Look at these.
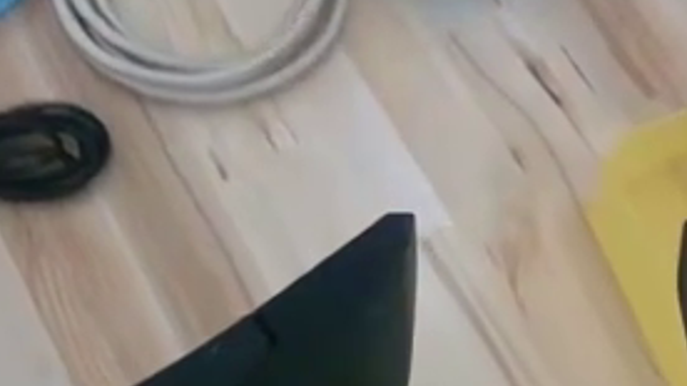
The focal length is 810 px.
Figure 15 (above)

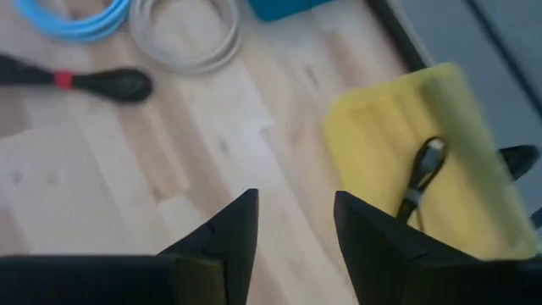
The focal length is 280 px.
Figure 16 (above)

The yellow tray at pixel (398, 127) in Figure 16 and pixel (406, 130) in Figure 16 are 13 millimeters apart.
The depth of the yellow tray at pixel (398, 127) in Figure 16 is 398 millimeters.
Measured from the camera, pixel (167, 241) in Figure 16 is 323 millimeters away.
